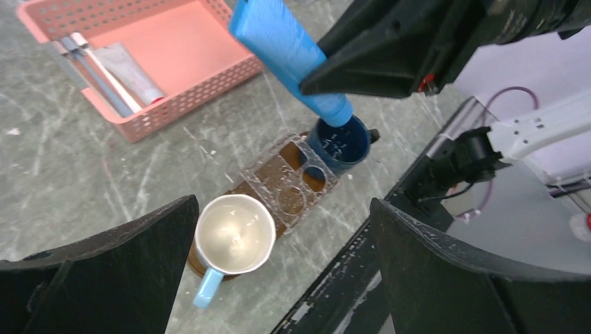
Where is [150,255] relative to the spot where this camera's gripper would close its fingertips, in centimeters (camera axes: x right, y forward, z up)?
(-4.3, -4.7, -1.2)

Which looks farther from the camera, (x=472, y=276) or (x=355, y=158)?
(x=355, y=158)

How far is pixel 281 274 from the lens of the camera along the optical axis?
44.7cm

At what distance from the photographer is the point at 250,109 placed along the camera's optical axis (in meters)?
0.53

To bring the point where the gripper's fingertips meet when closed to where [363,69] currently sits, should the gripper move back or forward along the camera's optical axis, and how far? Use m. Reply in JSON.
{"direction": "forward", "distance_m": 0.050}

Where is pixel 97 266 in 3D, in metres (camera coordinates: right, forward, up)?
(-0.050, 0.075, -0.025)

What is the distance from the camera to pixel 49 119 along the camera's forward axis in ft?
1.37

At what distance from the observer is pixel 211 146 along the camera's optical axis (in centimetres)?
48.3

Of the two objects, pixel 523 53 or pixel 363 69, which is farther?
pixel 523 53

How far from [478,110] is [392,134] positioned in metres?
0.30

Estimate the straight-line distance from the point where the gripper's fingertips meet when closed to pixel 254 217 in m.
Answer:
0.20

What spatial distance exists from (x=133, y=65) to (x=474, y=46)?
18.54 inches

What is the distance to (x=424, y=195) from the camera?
0.58 m

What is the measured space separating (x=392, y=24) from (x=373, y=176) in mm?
421

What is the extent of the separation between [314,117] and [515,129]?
32.4 cm

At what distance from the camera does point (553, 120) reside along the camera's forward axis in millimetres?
421

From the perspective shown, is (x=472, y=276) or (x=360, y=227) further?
(x=360, y=227)

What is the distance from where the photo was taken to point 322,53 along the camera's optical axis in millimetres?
202

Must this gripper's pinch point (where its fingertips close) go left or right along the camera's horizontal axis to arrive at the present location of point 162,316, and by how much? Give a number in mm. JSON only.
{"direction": "left", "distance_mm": 44}

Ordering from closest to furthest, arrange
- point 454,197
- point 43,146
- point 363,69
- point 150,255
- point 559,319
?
point 559,319, point 150,255, point 363,69, point 43,146, point 454,197

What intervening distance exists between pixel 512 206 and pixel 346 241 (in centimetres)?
43.5

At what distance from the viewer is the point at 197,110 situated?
498mm

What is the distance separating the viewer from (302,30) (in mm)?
185

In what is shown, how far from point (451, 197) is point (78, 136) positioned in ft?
2.16

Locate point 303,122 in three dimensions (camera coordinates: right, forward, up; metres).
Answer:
(0.016, 0.562, 0.086)

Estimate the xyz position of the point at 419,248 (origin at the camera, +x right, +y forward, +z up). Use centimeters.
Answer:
(3.8, 9.0, -2.4)

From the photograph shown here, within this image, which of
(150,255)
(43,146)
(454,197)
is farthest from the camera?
(454,197)
